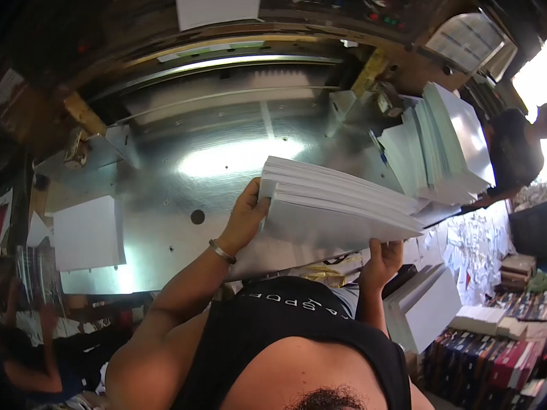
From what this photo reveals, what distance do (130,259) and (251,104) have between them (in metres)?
0.61

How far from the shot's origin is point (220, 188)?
0.58 m

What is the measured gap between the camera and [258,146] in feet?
2.01

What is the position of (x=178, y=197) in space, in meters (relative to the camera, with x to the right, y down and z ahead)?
(-0.269, -0.022, 0.558)

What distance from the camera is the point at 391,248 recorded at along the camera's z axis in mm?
379

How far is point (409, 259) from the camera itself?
1.32 metres

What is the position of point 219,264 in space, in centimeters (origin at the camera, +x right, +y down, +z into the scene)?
(-10.0, 10.9, 37.2)

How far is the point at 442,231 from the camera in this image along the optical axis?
137.1 cm

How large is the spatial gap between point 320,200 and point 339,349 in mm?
186

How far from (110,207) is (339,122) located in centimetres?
78.5

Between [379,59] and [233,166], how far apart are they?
53.3 cm

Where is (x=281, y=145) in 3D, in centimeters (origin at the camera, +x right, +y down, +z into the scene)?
(2.5, -17.8, 62.0)

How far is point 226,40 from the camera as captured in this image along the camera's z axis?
0.38 meters

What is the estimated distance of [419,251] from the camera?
133.4 centimetres

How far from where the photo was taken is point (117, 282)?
0.47 metres

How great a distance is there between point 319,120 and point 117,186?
734mm

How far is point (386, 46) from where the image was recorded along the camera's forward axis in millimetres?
371

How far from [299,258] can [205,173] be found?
1.154ft
